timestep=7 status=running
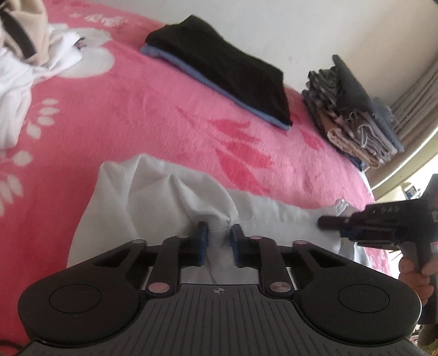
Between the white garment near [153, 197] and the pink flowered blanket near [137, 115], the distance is 10.6 cm.
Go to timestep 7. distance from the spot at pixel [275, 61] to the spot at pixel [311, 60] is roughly 23.9 cm
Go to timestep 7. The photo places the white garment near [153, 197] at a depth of 13.2 cm.
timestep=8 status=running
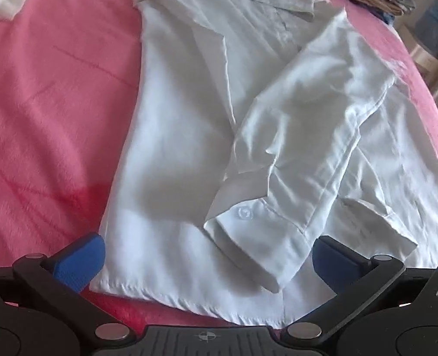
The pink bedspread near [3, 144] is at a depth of 19.6 cm.
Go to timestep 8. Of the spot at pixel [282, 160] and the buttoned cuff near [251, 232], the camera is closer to the buttoned cuff near [251, 232].
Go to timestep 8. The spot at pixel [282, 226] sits 24.2 cm from the camera.
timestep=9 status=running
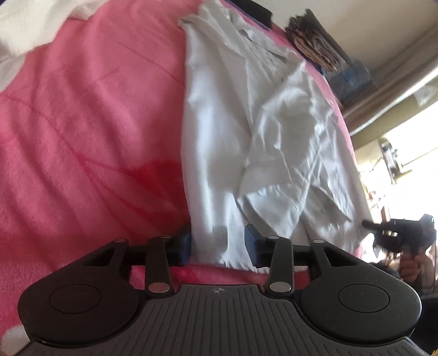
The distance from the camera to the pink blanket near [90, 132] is 12.8 cm.
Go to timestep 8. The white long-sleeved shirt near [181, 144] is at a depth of 25.8 cm.
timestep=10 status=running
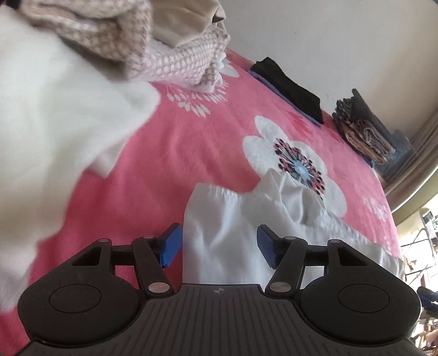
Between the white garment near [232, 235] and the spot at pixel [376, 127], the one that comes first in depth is the white garment near [232, 235].
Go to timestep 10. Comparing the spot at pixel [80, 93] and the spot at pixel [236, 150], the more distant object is the spot at pixel [236, 150].
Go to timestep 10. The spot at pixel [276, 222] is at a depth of 20.1 cm.
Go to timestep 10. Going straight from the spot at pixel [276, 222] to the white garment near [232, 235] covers 5.3 cm.
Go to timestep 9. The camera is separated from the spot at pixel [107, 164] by 13.1 cm.
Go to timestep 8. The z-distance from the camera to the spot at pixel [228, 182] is 24.8 cm.
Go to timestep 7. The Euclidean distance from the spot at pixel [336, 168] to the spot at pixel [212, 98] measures 28.4 cm.
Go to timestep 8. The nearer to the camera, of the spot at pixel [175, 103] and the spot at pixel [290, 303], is the spot at pixel [290, 303].
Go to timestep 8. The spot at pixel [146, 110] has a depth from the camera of 25.5 cm.
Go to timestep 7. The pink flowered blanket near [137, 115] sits 19.1 cm from the camera.
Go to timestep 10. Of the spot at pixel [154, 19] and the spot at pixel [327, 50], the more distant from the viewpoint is the spot at pixel [327, 50].
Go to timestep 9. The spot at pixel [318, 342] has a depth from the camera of 3.6 cm.
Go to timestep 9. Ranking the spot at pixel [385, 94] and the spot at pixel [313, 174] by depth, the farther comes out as the spot at pixel [385, 94].
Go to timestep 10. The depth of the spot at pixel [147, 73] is 19.4 cm.
